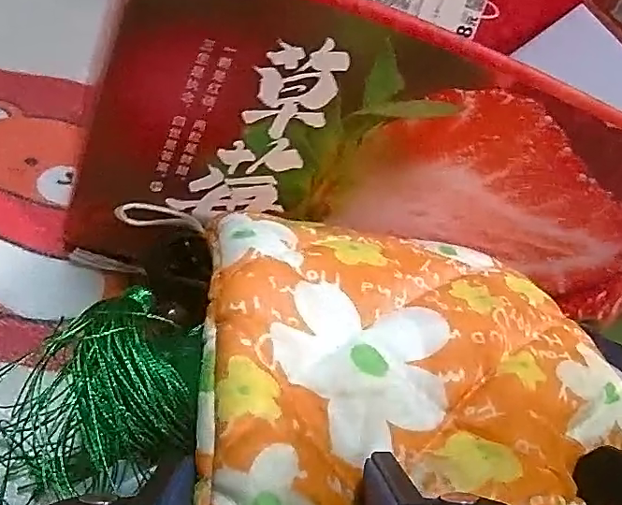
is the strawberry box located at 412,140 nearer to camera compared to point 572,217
yes
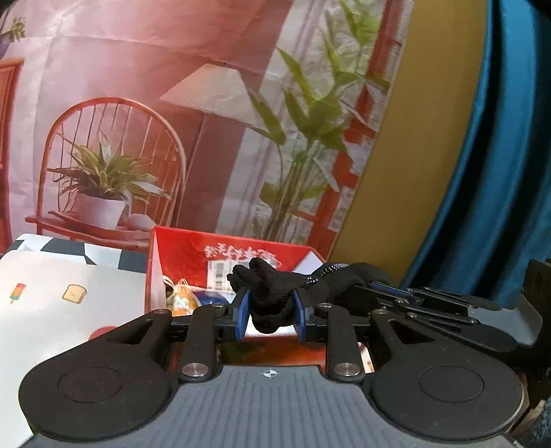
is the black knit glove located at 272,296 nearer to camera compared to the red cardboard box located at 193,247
yes
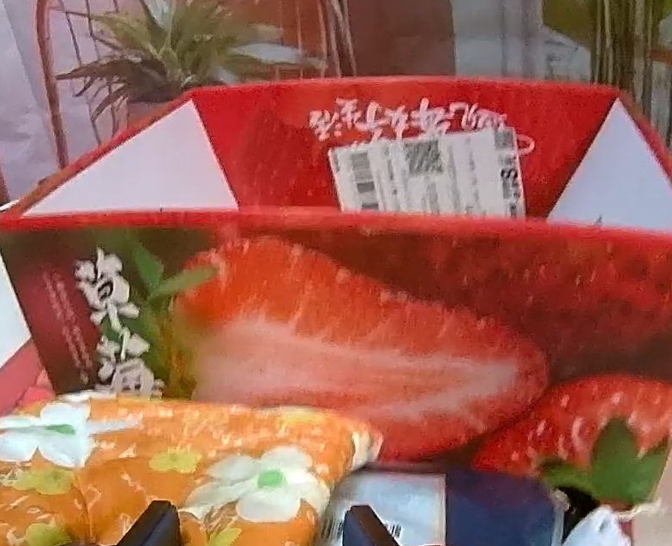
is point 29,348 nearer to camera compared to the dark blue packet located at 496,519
no
